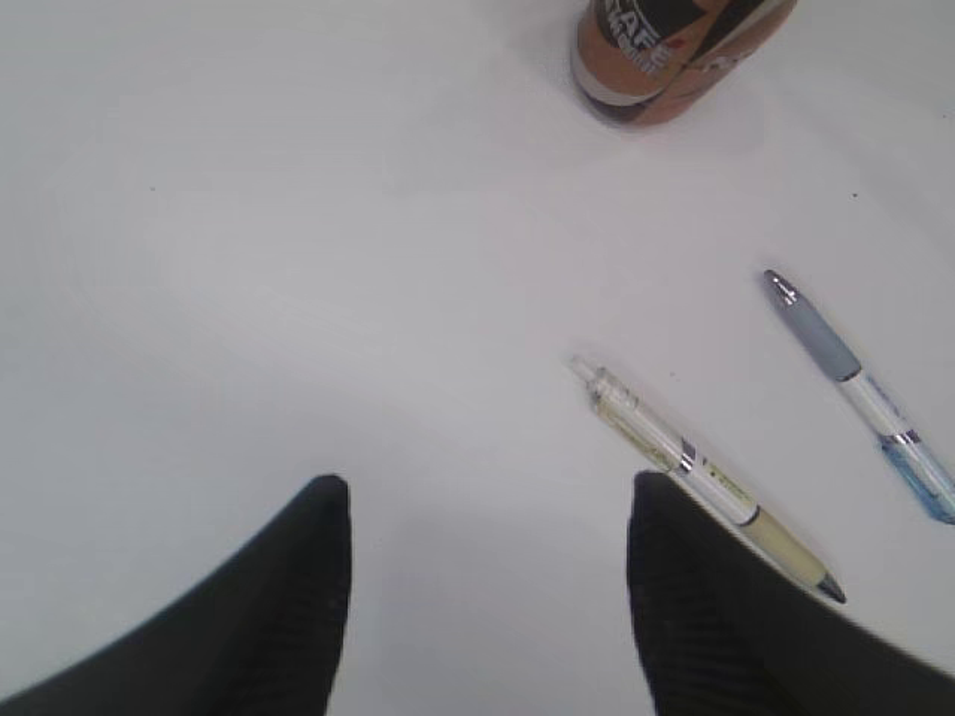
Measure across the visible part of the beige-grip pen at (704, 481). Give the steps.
Physical span ≈ 14.8 cm
Edges: (572, 366), (843, 602)
Apparent span = √((843 - 572)² + (602 - 366)²) = 359 px
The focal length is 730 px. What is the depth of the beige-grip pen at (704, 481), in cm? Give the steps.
Depth = focal length · physical span / apparent span = 730 · 14.8 / 359 = 30.1 cm
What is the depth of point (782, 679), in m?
0.07
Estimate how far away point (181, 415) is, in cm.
27.3
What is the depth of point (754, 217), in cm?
31.9
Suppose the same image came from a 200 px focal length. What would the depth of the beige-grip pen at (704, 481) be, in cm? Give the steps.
Depth = focal length · physical span / apparent span = 200 · 14.8 / 359 = 8.2 cm
